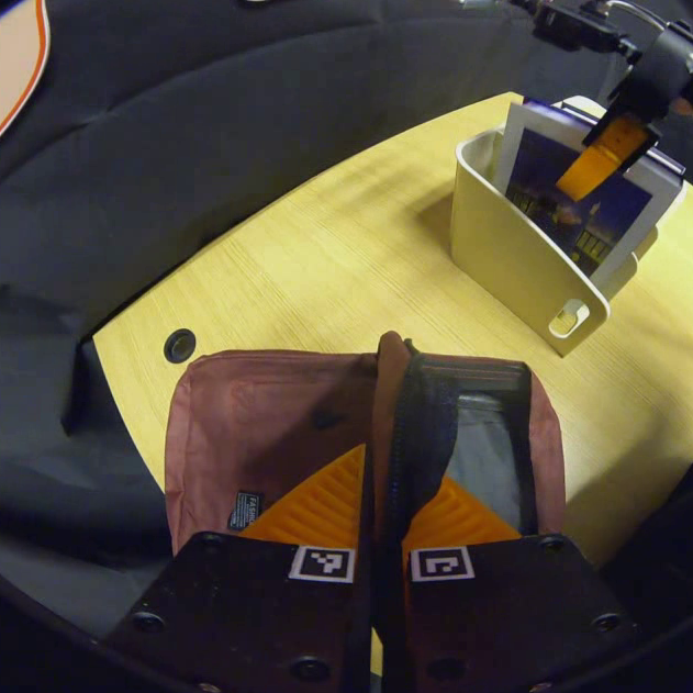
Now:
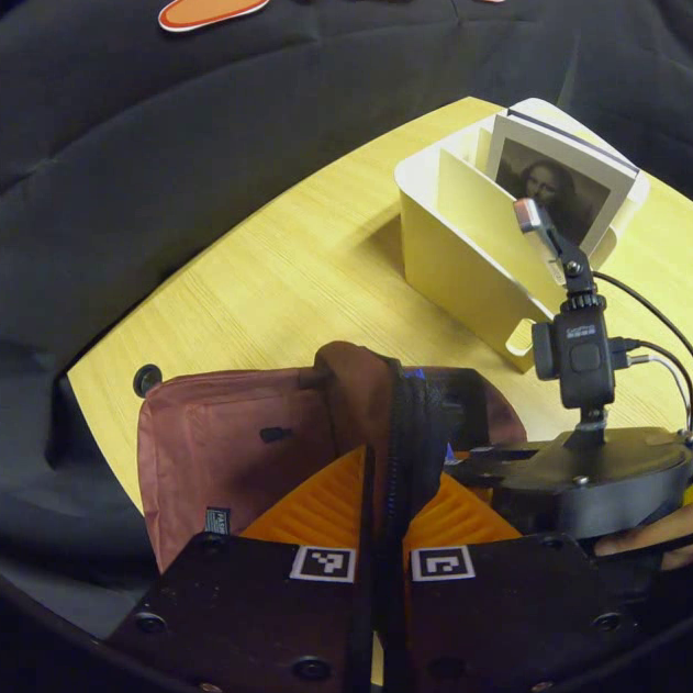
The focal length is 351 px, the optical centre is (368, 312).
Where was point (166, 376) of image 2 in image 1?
[203, 343]
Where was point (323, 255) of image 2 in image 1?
[368, 229]
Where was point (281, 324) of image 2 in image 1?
[324, 294]
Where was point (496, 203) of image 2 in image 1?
hidden
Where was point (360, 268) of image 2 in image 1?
[406, 244]
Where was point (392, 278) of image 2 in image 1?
[438, 255]
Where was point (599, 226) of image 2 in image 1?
[641, 224]
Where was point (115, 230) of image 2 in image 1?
[164, 189]
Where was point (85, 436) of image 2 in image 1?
[106, 403]
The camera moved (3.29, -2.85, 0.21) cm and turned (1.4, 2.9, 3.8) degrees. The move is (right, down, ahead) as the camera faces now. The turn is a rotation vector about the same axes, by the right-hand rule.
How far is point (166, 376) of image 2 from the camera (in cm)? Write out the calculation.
Match in image 1: (203, 343)
Lens distortion: too large to triangulate
Depth ~ 42.1 cm
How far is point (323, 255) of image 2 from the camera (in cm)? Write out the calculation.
Match in image 1: (368, 229)
Lens distortion: too large to triangulate
Depth ~ 49.8 cm
